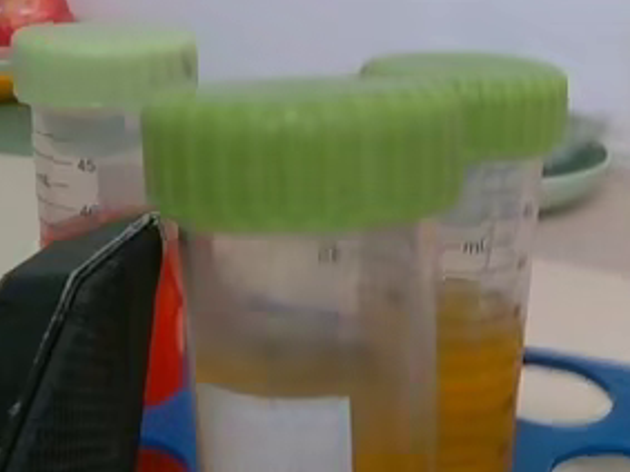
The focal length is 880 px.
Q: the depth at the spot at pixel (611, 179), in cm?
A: 52.9
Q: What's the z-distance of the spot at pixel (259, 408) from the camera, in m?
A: 0.081
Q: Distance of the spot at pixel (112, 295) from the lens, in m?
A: 0.083
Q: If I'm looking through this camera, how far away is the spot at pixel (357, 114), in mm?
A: 73
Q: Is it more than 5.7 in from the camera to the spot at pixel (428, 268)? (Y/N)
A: N
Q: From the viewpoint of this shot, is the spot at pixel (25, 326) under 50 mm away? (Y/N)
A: N
